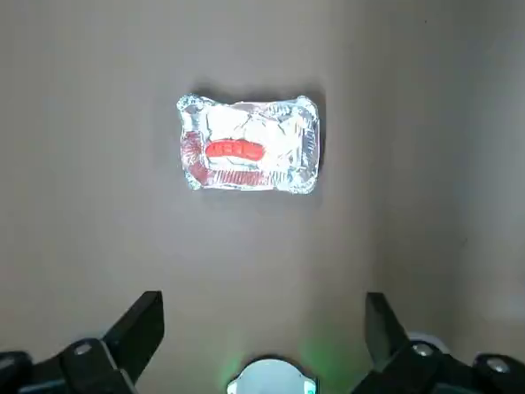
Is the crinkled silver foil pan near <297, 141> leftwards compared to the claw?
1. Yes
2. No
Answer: 2.
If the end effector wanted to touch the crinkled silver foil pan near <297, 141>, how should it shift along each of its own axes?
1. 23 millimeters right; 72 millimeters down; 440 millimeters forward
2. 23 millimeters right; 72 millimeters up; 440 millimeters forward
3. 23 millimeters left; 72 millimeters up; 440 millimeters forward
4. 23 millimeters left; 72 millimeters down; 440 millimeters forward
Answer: 2.
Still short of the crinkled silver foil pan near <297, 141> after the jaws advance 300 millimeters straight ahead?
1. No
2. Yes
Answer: 2.
